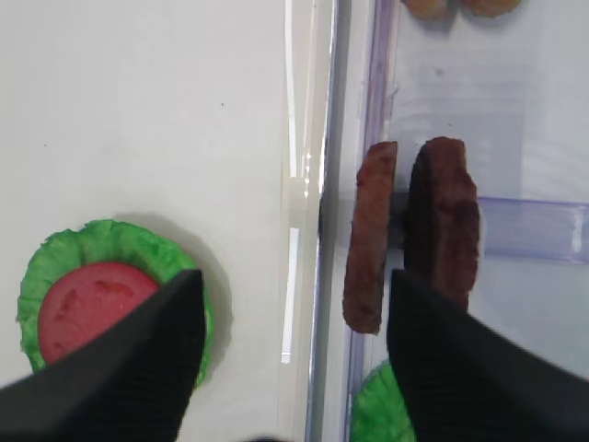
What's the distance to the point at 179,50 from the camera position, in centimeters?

26.0 centimetres

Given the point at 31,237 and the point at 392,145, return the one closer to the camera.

the point at 392,145

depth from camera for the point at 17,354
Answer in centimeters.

29.5 centimetres

